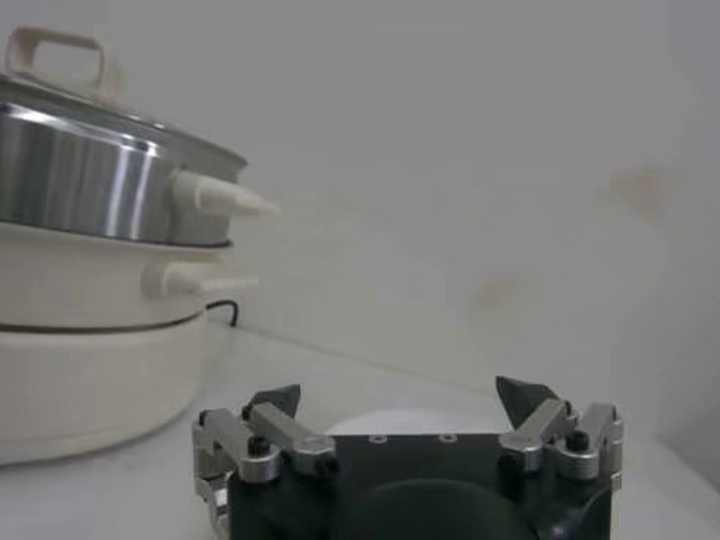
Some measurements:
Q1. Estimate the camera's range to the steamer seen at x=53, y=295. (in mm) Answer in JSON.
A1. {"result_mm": 283}

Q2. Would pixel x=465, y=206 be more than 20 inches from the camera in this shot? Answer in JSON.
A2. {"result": true}

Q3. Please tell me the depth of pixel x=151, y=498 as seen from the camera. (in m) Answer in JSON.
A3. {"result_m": 0.304}

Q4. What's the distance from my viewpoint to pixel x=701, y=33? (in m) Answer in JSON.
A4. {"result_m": 0.611}

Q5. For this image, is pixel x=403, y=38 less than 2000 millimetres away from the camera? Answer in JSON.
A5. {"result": true}

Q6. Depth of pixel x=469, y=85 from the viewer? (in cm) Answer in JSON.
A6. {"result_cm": 66.1}

